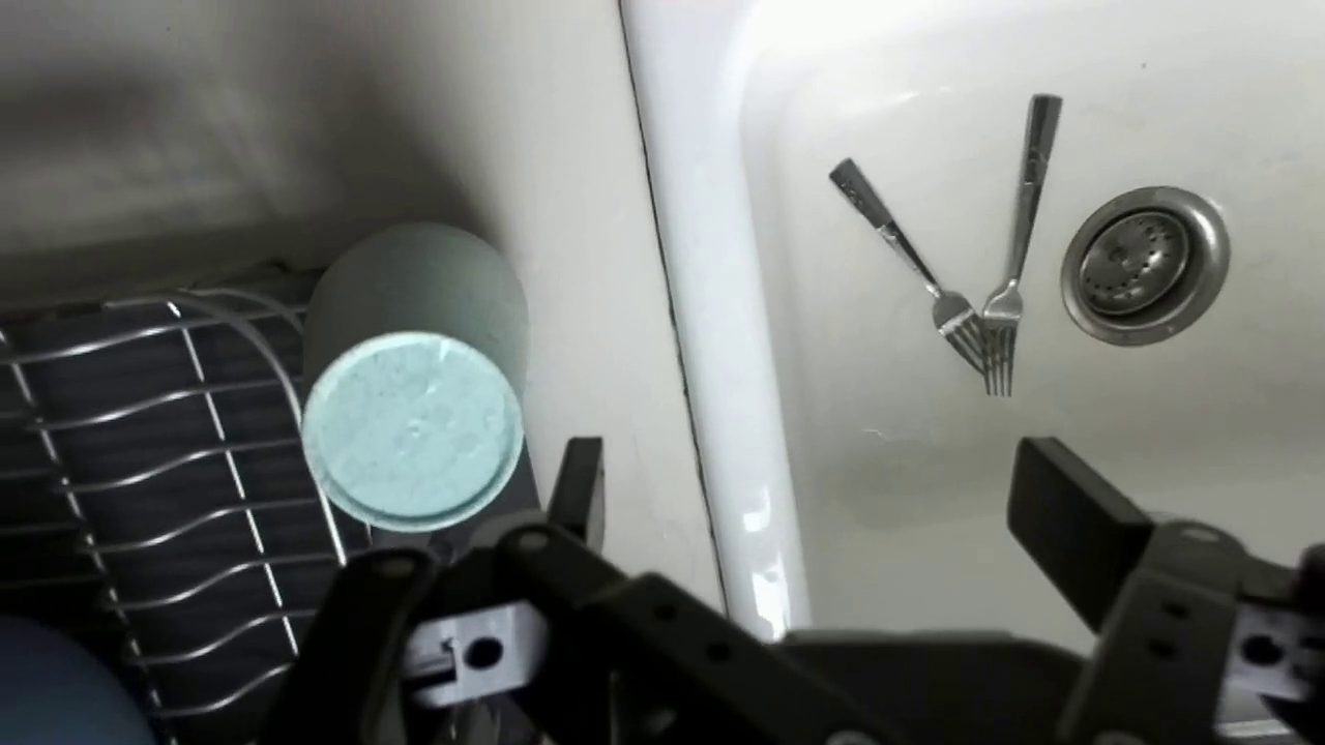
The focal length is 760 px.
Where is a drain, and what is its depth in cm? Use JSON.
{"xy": [1139, 264], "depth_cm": 54.9}
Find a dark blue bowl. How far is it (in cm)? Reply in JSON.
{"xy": [62, 688], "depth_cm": 34.3}
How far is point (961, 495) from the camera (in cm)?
58.4
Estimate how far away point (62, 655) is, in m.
0.356
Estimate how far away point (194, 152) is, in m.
0.376
